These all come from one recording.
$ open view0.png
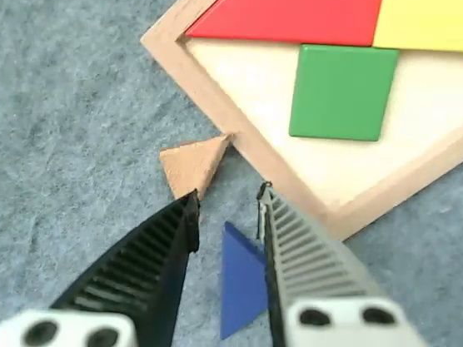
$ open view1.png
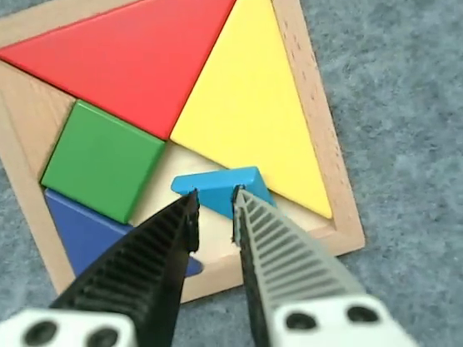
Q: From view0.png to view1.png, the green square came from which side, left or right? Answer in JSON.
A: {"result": "right"}
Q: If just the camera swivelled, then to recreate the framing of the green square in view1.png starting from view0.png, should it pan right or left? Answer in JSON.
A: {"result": "right"}
